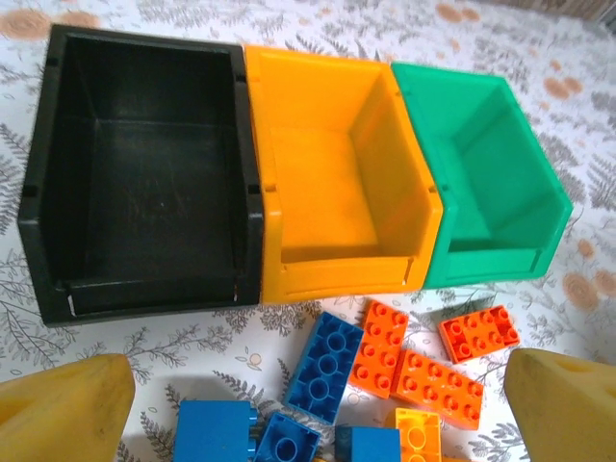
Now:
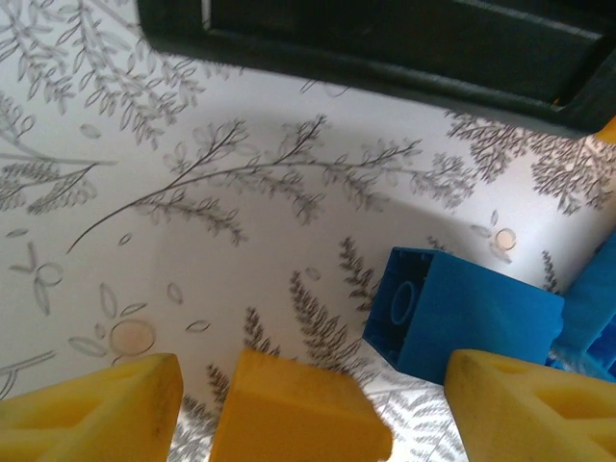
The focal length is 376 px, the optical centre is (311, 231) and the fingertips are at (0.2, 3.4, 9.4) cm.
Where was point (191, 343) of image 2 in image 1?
out of view
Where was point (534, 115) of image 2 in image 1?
[229, 305]
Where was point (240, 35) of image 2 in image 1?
[91, 313]
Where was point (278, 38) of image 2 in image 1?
[108, 309]
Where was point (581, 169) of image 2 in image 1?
[286, 312]
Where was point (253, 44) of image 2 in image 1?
[100, 314]
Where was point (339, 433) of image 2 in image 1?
out of view
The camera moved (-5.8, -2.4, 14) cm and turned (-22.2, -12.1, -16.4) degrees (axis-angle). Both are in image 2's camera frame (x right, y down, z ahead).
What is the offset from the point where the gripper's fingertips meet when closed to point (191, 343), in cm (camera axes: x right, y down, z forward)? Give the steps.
In image 1: out of view, so can't triangulate
Depth ≈ 11.5 cm
Right of the camera = (x − centre x) × depth / focal length = (191 − 311) × 11.5 / 376 = -3.7 cm
Down from the camera = (y − centre y) × depth / focal length = (343 − 231) × 11.5 / 376 = 3.4 cm
Offset = (right, down, depth) − fingertips = (-3.7, 3.4, 11.5) − (0.2, 3.4, 9.4) = (-3.9, 0.0, 2.1) cm
Would closing now pinch that exact spot? no
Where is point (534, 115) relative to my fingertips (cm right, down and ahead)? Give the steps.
In image 1: (229, 305)
Lens distortion: small
With the camera's turn undone = (229, 305) rotated by (22.2, 12.1, 16.4) degrees = (313, 144)
Disparity in x = 313 − 534 = -221 px
Pixels from centre = 313 − 311 = 2 px
Depth = (focal length × move right − pixels from centre × move ahead) / disparity = (376 × (-5.8) − 2 × 14) / (-221) = (-2180.8 − 28) / (-221) = -2208.8 / (-221) = 10.0 cm
Right of the camera = (x − centre x) × depth / focal length = (534 − 311) × 10.0 / 376 = 5.9 cm
Down from the camera = (y − centre y) × depth / focal length = (115 − 231) × 10.0 / 376 = -3.1 cm
Offset = (right, down, depth) − fingertips = (5.9, -3.1, 10.0) − (0.2, 3.4, 9.4) = (5.7, -6.5, 0.6) cm
Would closing now pinch that exact spot? no
